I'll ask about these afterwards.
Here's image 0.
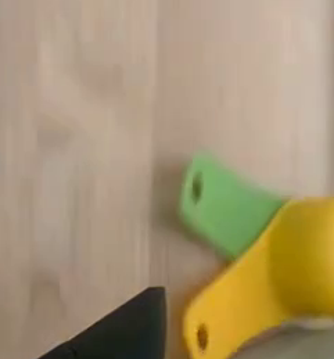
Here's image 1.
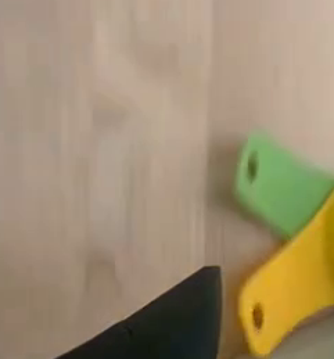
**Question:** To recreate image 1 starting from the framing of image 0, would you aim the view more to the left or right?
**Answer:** left

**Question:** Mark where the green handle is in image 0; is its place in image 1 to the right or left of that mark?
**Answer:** right

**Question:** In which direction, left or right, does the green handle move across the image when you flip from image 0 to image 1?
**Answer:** right

